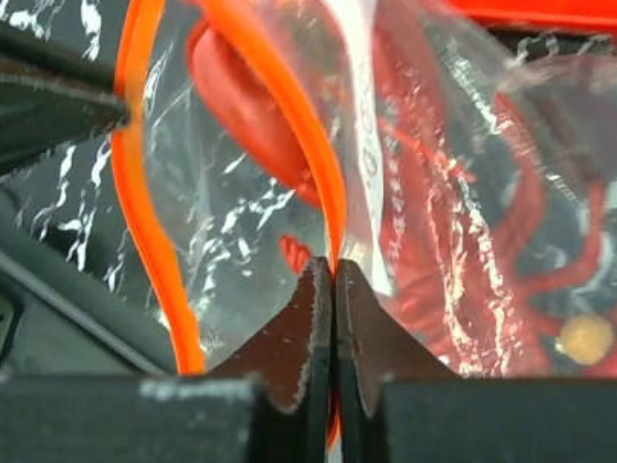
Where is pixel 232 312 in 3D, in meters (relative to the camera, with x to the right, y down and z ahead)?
(-0.049, 0.052, 0.398)

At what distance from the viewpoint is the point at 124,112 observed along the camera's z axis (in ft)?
0.765

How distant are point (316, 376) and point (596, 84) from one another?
0.815ft

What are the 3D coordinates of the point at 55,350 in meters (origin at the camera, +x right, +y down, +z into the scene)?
(-0.193, 0.091, 0.472)

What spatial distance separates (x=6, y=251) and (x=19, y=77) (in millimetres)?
339

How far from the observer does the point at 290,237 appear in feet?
1.241

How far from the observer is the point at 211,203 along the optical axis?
402mm

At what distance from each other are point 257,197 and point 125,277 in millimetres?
125

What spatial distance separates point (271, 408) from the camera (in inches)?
1.61

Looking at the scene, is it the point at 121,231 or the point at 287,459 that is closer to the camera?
the point at 287,459

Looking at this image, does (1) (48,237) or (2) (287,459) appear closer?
(2) (287,459)

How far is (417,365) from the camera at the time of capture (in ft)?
0.273

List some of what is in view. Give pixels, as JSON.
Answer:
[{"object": "bag", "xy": [487, 174]}]

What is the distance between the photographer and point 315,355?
0.089 metres

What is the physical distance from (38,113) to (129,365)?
0.871ft

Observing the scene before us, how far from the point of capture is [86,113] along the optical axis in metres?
0.222

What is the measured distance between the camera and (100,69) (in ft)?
0.798

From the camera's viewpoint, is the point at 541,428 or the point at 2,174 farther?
the point at 2,174
